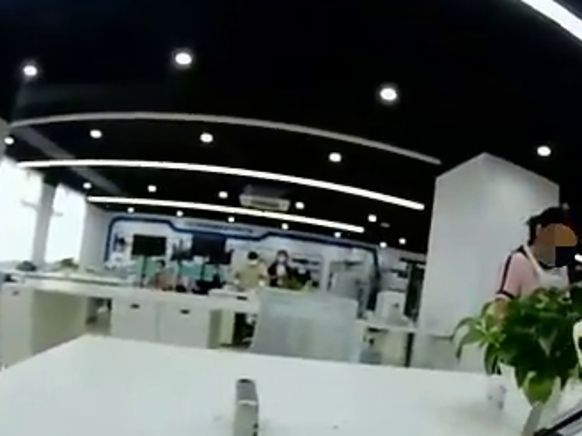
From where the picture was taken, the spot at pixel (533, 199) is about 304 centimeters away.
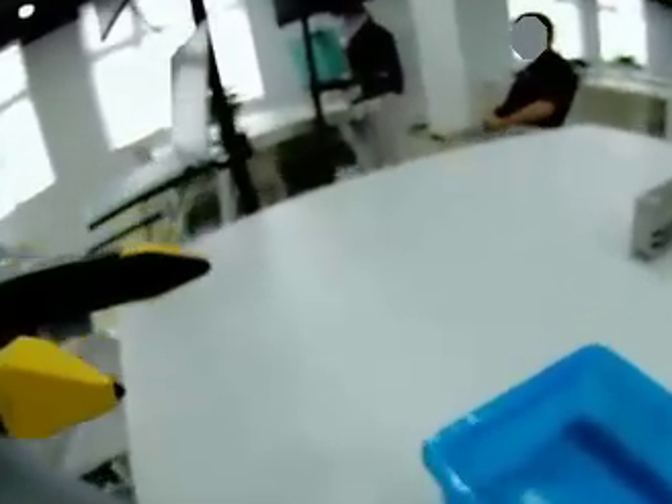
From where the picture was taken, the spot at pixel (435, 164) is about 80 centimeters away.
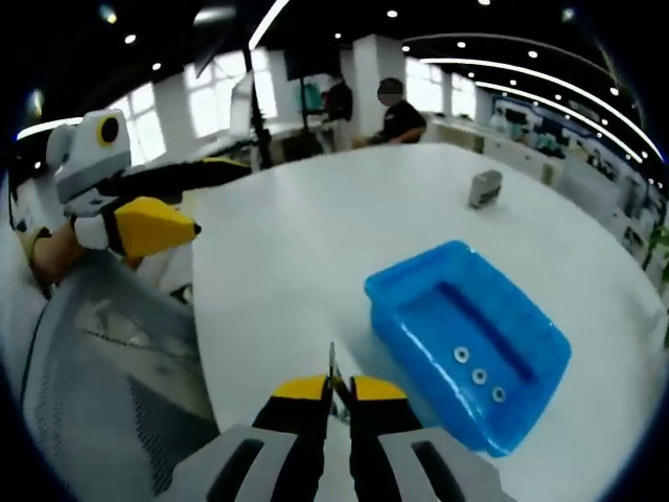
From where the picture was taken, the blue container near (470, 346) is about 17 centimeters away.
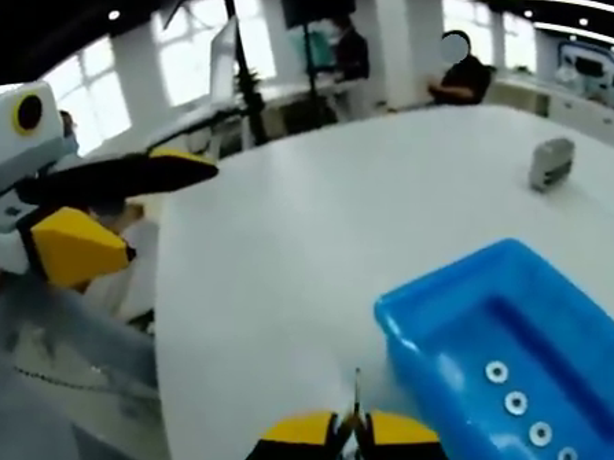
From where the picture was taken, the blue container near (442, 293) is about 16 centimeters away.
